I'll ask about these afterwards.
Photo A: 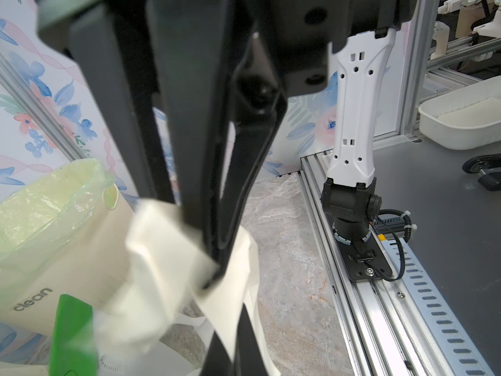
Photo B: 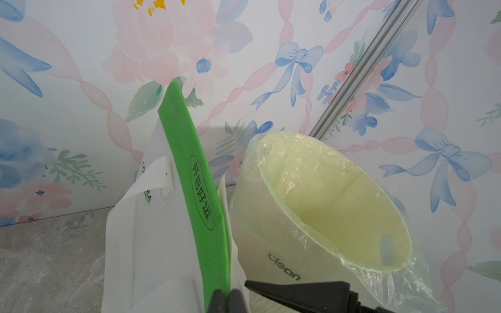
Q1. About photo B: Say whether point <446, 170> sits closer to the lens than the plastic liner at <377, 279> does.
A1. nope

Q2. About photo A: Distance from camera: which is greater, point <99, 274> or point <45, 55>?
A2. point <45, 55>

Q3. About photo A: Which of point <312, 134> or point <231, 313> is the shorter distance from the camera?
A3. point <231, 313>

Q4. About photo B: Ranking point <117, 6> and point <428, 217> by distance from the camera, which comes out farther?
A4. point <428, 217>

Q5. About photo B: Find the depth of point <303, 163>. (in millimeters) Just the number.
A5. 488

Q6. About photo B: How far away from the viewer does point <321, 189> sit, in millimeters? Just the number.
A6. 512

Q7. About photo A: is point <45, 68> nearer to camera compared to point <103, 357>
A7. nope

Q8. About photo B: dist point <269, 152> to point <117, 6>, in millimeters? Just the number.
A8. 297

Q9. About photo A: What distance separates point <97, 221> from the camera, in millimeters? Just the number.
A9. 291

